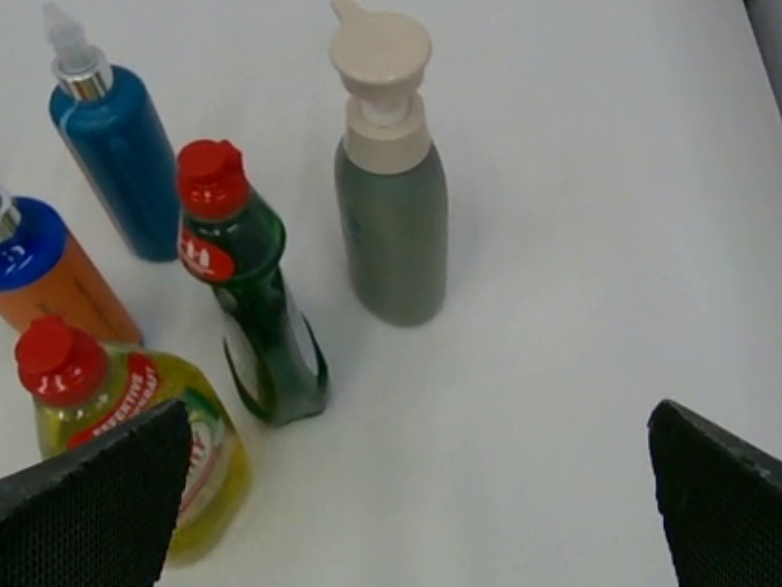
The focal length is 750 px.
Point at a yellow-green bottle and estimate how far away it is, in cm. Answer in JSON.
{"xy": [86, 385], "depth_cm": 28.3}
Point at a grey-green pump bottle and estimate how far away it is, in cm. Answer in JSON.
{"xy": [389, 169], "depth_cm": 39.3}
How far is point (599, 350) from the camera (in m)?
0.502
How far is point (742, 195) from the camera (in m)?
0.569
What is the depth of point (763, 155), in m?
0.589
